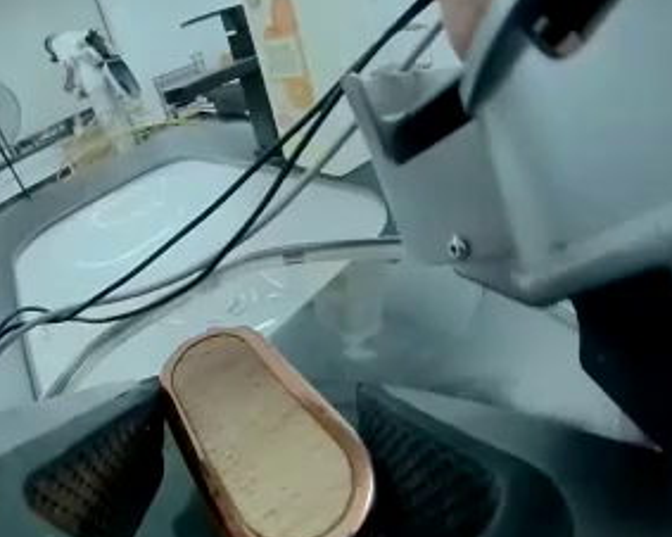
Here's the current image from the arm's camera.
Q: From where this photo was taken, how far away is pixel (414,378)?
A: ~17.0 centimetres
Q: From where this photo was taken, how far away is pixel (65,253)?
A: ~36.4 centimetres
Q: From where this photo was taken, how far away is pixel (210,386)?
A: ~9.5 centimetres
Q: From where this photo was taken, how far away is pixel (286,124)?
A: ~34.2 centimetres
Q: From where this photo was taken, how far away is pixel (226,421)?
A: ~8.6 centimetres
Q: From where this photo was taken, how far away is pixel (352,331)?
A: ~19.8 centimetres
